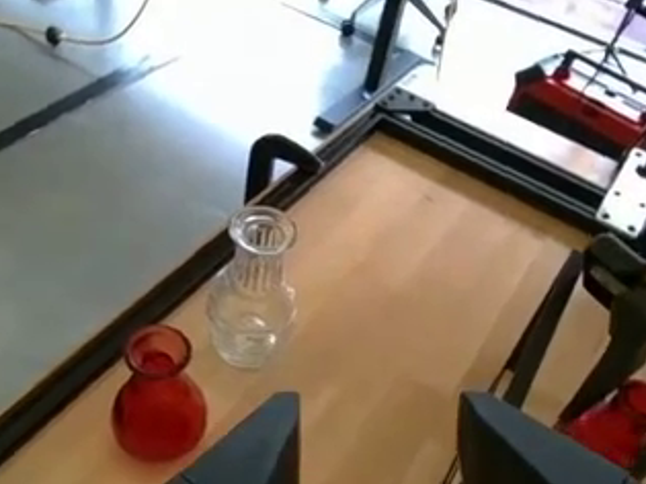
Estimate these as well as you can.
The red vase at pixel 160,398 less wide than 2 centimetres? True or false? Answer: false
